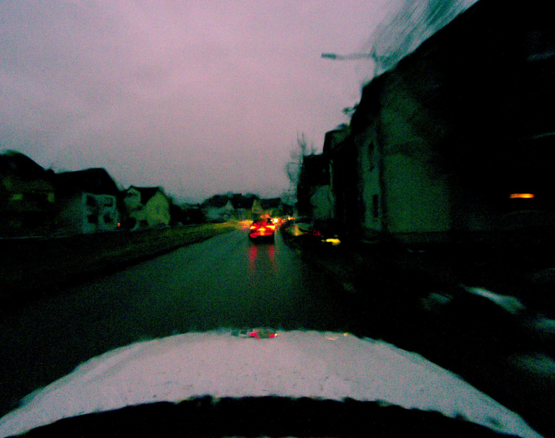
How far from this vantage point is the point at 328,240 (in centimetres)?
1278

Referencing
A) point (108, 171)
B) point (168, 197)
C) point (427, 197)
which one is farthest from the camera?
point (168, 197)

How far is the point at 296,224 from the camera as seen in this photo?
68.7ft

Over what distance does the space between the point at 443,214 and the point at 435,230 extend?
2.40 ft

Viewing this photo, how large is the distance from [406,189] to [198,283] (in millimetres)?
10044

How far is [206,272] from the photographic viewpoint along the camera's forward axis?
8478 millimetres

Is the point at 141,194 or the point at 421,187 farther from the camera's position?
the point at 141,194

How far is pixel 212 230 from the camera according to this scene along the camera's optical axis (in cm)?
3037

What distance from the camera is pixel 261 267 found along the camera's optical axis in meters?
9.23

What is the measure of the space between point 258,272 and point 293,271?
1.07 metres

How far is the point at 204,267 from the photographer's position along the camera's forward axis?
9.23 m

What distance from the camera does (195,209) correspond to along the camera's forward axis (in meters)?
60.4

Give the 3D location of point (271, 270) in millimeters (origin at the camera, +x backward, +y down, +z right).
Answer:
(-8958, 1540, -235)

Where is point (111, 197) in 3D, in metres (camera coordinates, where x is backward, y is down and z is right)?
(-45.02, -3.40, -26.97)

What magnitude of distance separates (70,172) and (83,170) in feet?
7.54

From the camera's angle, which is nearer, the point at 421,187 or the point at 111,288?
the point at 111,288

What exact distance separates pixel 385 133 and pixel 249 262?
6754 millimetres

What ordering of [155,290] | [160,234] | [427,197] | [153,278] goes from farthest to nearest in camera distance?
[160,234], [427,197], [153,278], [155,290]

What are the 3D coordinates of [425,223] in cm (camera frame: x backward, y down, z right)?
(-1314, 19, 621)

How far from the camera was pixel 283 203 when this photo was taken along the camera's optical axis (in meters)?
44.2

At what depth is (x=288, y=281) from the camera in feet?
24.0

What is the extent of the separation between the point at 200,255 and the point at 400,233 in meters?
8.75
